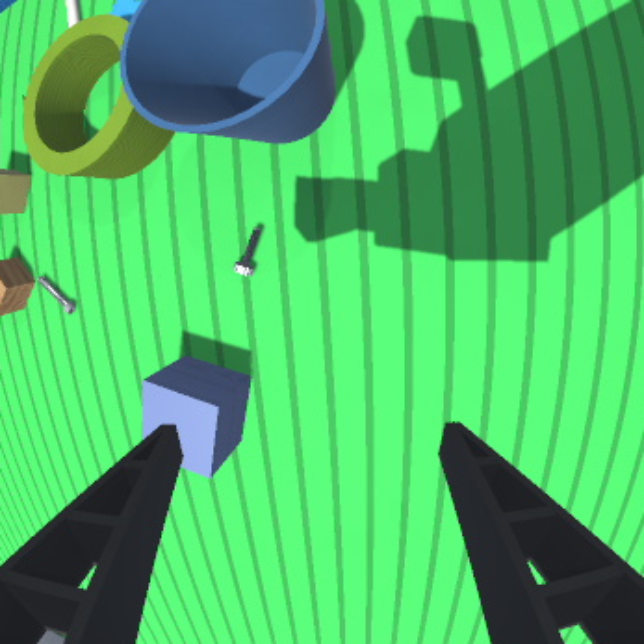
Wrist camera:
**Question:** Tell me which way, left or right, the TCP should go for the block at <197, 411>.
[A] right [B] left
**Answer:** B

**Question:** wrist cam says up or down from the gripper's centerline for the bolt at <247, 257>?
[A] down [B] up
**Answer:** B

**Question:** Q: in the tool frame, how should the end effector translate to align with the roll of tape at <67, 103>?
[A] 6.5 inches left and 4.9 inches up [B] 6.5 inches right and 4.9 inches down [C] 6.5 inches left and 4.9 inches down [D] 6.5 inches right and 4.9 inches up
**Answer:** A

**Question:** Is the bolt at <58, 296> less than 6 inches away from the gripper tips or not?
[A] Yes [B] No
**Answer:** B

**Question:** The gripper needs to line up with the cube at <6, 286>; what side-to-side move does that take?
[A] 9.1 inches left [B] 9.1 inches right
**Answer:** A

**Question:** In this picture, the cup at <231, 67> is left of the gripper or right?
[A] left [B] right
**Answer:** A

**Question:** How far off are the gripper fingertips from the spot at <409, 4>?
[A] 9.3 inches [B] 16.1 inches
**Answer:** A

**Question:** How far into the scene is the block at <197, 411>, counting from the camera?
[A] 19.0 inches [B] 12.7 inches [C] 8.5 inches [D] 5.7 inches
**Answer:** C

